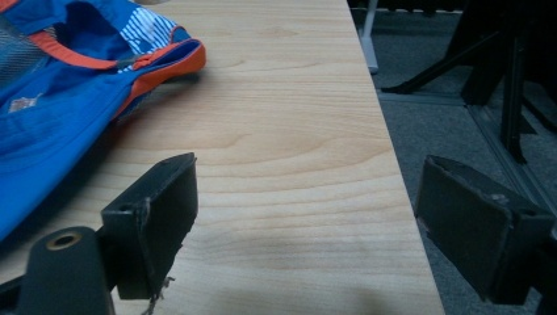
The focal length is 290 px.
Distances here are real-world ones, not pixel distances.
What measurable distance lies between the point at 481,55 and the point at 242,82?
1.280 meters

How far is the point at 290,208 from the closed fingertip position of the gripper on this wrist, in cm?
3.8

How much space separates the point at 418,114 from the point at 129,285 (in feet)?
4.295

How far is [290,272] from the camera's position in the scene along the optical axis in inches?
4.78

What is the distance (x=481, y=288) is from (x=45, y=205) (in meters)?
0.185

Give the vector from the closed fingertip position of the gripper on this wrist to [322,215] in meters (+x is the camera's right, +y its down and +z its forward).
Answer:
(0.013, 0.023, 0.029)

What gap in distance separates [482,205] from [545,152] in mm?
1345

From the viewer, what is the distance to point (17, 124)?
0.155m

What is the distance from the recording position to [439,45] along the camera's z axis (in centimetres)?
165.3

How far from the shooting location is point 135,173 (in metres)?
0.160

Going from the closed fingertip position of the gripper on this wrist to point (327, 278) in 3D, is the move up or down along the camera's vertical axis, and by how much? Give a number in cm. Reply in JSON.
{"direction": "down", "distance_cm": 4.5}

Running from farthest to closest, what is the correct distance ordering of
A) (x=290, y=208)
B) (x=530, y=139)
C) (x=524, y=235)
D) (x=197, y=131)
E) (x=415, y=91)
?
(x=415, y=91)
(x=530, y=139)
(x=197, y=131)
(x=290, y=208)
(x=524, y=235)

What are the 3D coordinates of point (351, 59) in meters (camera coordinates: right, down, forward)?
(0.066, -0.087, 0.255)

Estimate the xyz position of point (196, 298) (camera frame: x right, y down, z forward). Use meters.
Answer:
(-0.033, 0.057, 0.114)

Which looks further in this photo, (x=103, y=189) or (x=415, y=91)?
(x=415, y=91)

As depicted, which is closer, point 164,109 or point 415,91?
point 164,109

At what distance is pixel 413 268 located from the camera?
123 millimetres

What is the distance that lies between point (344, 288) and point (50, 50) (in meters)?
0.277

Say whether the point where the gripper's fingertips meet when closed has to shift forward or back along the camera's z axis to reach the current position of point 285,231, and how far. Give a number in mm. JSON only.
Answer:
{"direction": "forward", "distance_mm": 23}

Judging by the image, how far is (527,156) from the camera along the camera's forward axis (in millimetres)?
1025

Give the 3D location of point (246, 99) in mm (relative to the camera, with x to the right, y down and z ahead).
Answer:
(-23, -43, 213)

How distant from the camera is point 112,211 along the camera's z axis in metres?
0.062

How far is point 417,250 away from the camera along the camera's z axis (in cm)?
12.9

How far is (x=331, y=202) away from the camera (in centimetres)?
14.7

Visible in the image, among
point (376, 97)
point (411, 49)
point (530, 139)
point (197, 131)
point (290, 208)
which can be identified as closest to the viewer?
point (290, 208)

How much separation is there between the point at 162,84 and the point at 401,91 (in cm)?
126.4

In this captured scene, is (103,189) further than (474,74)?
No
